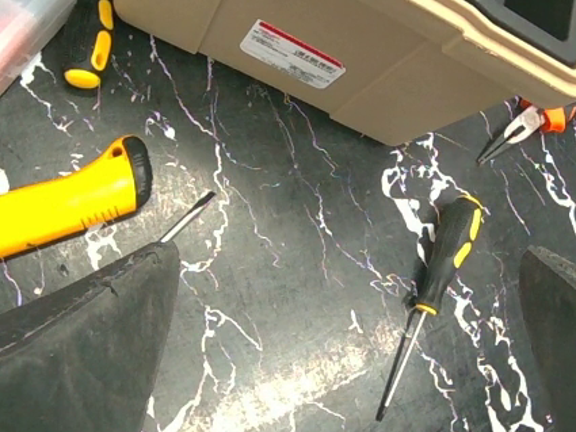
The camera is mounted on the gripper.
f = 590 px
With col = int(2 * x / width), which index would the yellow utility knife at (44, 211) get, column 1 or column 0?
Column 0
Suppose the arm on whichever side of the frame is closer handles the yellow utility knife at (44, 211). Is that the right-side arm?
No
